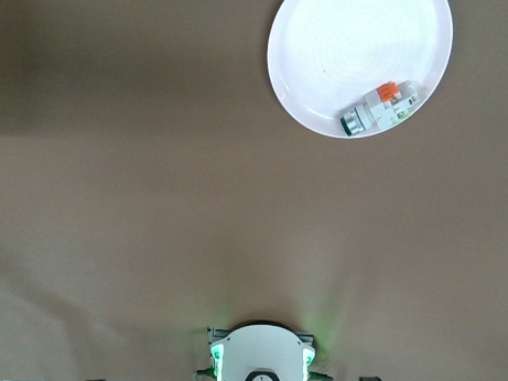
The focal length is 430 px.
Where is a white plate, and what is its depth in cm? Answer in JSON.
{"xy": [358, 28], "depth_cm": 43.0}
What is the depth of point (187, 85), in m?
0.473
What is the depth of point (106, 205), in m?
0.584
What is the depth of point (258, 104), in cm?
48.5
